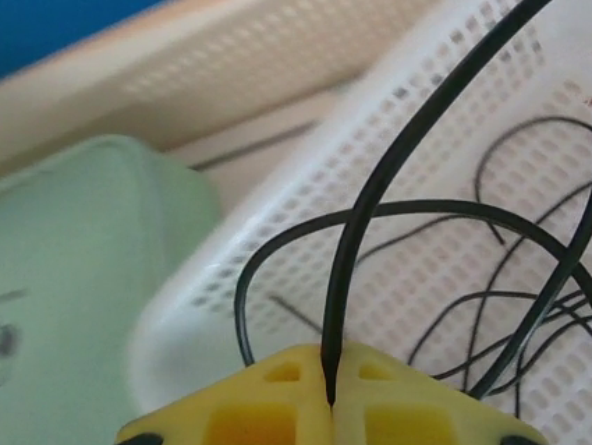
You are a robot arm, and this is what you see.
Prompt: What is the distance between the camera and the white basket at [438, 64]?
Options: 0.14 m | 0.07 m | 0.29 m | 0.04 m
Response: 0.29 m

Prompt: How far does the white basket at [438, 64] sit from the mint zip case at [20, 290]?
Options: 0.58 m | 0.29 m
Response: 0.29 m

Prompt: Okay, how far behind point [507, 410] does the mint zip case at [20, 290] sit?
Options: 0.25 m | 0.03 m | 0.05 m | 0.12 m
Response: 0.05 m

Prompt: How far off is point [559, 138] from whoever took this picture?
Options: 0.33 m | 0.14 m | 0.21 m | 0.09 m
Response: 0.33 m

Prompt: From the camera, how far is point [113, 239]?
Options: 0.69 m | 1.40 m | 0.34 m
Response: 0.34 m

Prompt: Point [98, 209] is how far from the camera?
Options: 0.16 m | 0.35 m | 0.08 m
Response: 0.35 m

Prompt: Work out how far point [103, 339] is from the camera's viewpoint.
Options: 0.51 m | 0.33 m
Response: 0.33 m

